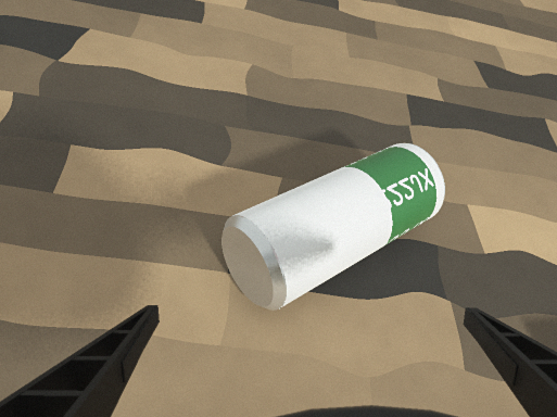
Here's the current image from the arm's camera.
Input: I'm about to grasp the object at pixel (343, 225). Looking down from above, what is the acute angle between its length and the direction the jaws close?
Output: around 38 deg
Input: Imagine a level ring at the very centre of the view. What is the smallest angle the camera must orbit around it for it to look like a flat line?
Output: around 49 deg
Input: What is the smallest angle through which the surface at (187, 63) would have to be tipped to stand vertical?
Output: around 90 deg
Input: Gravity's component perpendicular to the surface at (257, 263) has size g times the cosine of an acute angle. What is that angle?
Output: around 90 deg
